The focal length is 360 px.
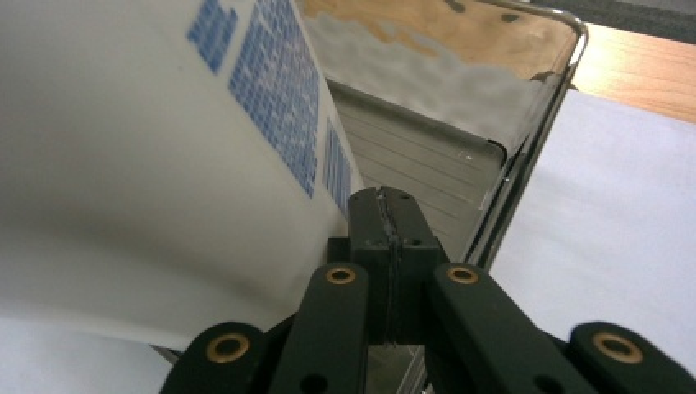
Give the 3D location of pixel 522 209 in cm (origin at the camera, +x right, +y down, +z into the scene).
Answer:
(8.4, 0.6, 17.0)

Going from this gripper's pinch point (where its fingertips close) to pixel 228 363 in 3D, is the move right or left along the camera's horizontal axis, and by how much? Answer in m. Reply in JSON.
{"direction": "left", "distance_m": 0.026}

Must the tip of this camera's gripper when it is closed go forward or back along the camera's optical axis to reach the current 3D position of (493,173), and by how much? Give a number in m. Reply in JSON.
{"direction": "forward", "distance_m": 0.067}

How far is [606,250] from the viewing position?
157 mm

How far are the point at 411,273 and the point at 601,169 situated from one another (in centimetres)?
15.0

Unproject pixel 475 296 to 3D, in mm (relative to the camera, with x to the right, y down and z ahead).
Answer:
(23, 18, 64)

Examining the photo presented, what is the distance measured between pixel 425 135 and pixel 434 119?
12mm

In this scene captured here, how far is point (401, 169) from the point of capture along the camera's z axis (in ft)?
0.609

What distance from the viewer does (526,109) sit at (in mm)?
158

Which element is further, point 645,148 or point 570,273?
point 645,148

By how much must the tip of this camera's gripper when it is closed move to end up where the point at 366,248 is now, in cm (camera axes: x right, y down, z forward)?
(-0.4, 0.5, -3.2)

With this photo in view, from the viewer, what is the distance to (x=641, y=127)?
184mm

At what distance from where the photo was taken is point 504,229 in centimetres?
9.2

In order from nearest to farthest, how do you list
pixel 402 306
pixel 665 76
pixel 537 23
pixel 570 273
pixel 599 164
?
1. pixel 402 306
2. pixel 537 23
3. pixel 570 273
4. pixel 599 164
5. pixel 665 76

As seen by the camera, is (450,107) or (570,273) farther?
(450,107)

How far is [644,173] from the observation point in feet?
0.565

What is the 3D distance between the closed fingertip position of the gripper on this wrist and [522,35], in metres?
0.093

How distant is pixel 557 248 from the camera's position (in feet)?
0.523

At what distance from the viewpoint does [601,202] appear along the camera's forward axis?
0.549 feet

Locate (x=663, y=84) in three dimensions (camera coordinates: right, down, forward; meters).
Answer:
(0.196, -0.069, 0.219)

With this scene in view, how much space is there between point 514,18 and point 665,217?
0.116 meters

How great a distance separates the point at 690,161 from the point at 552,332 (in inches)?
4.49

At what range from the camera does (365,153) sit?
19.3cm

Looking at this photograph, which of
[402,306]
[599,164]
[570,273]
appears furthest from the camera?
[599,164]

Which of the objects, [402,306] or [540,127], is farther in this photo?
[540,127]

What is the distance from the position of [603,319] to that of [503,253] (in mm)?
45

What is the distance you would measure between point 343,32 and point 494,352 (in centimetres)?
17.0
